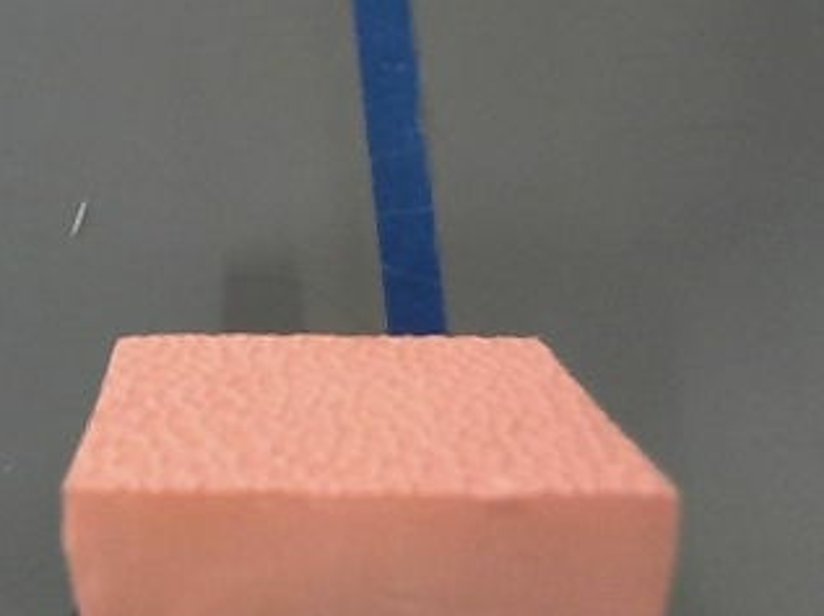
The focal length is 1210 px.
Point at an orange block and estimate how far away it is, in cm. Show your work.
Pixel: (370, 562)
Endpoints: (76, 591), (666, 591)
Size in pixels = 666 - 76 = 590 px
True size ≈ 6.2 cm
Distance from the camera = focal length × true size / size in pixels = 1210 × 6.2 / 590 = 12.7 cm
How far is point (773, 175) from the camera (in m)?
0.202
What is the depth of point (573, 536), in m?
0.125
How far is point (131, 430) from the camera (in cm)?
13.9
